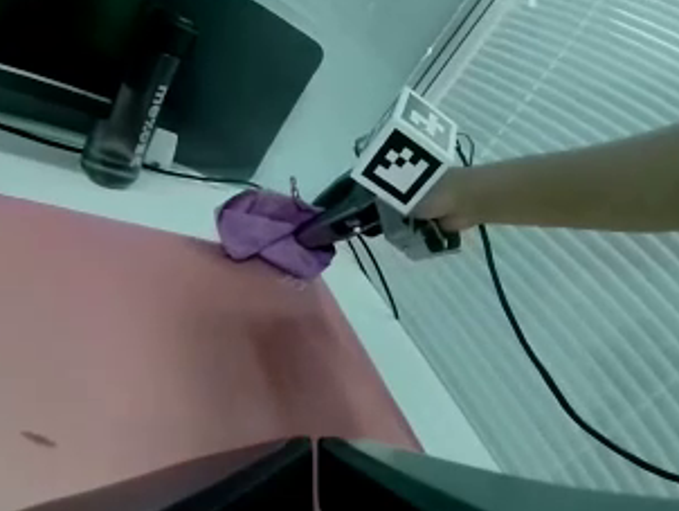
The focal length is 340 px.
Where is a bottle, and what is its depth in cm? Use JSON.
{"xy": [120, 142], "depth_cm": 32.3}
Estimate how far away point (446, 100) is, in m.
0.571
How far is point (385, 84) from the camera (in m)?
0.548
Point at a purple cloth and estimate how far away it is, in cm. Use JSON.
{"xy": [255, 221], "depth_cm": 38.6}
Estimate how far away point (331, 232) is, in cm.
36.7
